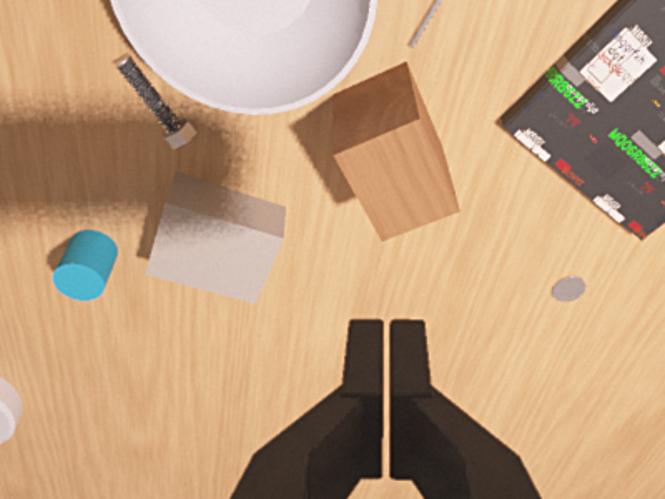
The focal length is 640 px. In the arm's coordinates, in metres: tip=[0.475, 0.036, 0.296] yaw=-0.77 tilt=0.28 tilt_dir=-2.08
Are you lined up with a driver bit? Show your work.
Driver bit: pixel (438, 2)
Going straight down, the gripper lands at: (357, 41)
Gap right in the picture: about 0.041 m
Gap up in the picture: about 0.020 m
Picture right, in the arm's axes = (cos(yaw), sin(yaw)) = (cos(-0.77), sin(-0.77)) = (0.718, -0.696)
Picture up, in the arm's axes = (-sin(yaw), cos(yaw)) = (0.696, 0.718)
Move = gap right * picture right + gap up * picture up = 0.041 * (0.718, -0.696) + 0.020 * (0.696, 0.718) = (0.043, -0.014) m
Target = tip + move = (0.475, 0.036) + (0.043, -0.014) = (0.518, 0.022) m
Length of the move = sqrt(0.043^2 + (-0.014)^2) = 0.045 m
Lined up (within 0.02 m)? 0.045 >= 0.02, so no
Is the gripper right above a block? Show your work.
Block: pixel (391, 153)
Going straight down, the gripper lands at: (357, 41)
Gap right in the picture: about 0.013 m
Gap up in the picture: about -0.029 m
Picture right, in the arm's axes = (cos(yaw), sin(yaw)) = (cos(-0.77), sin(-0.77)) = (0.718, -0.696)
Picture up, in the arm's axes = (-sin(yaw), cos(yaw)) = (0.696, 0.718)
Move = gap right * picture right + gap up * picture up = 0.013 * (0.718, -0.696) + (-0.029) * (0.696, 0.718) = (-0.011, -0.030) m
Target = tip + move = (0.475, 0.036) + (-0.011, -0.030) = (0.464, 0.006) m
Length of the move = sqrt((-0.011)^2 + (-0.030)^2) = 0.032 m
Lined up (within 0.02 m)? 0.032 >= 0.02, so no
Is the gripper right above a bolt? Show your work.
Bolt: pixel (157, 105)
Going straight down, the gripper lands at: (357, 41)
Gap right in the picture: about -0.107 m
Gap up in the picture: about -0.027 m
Picture right, in the arm's axes = (cos(yaw), sin(yaw)) = (cos(-0.77), sin(-0.77)) = (0.718, -0.696)
Picture up, in the arm's axes = (-sin(yaw), cos(yaw)) = (0.696, 0.718)
Move = gap right * picture right + gap up * picture up = -0.107 * (0.718, -0.696) + (-0.027) * (0.696, 0.718) = (-0.096, 0.055) m
Target = tip + move = (0.475, 0.036) + (-0.096, 0.055) = (0.379, 0.091) m
Length of the move = sqrt((-0.096)^2 + 0.055^2) = 0.111 m
Lined up (within 0.02 m)? 0.111 >= 0.02, so no
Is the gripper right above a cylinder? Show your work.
Cylinder: pixel (85, 265)
Going straight down, the gripper lands at: (357, 41)
Gap right in the picture: about -0.165 m
Gap up in the picture: about -0.116 m
Picture right, in the arm's axes = (cos(yaw), sin(yaw)) = (cos(-0.77), sin(-0.77)) = (0.718, -0.696)
Picture up, in the arm's axes = (-sin(yaw), cos(yaw)) = (0.696, 0.718)
Move = gap right * picture right + gap up * picture up = -0.165 * (0.718, -0.696) + (-0.116) * (0.696, 0.718) = (-0.199, 0.032) m
Target = tip + move = (0.475, 0.036) + (-0.199, 0.032) = (0.276, 0.068) m
Length of the move = sqrt((-0.199)^2 + 0.032^2) = 0.202 m
Lined up (within 0.02 m)? 0.202 >= 0.02, so no
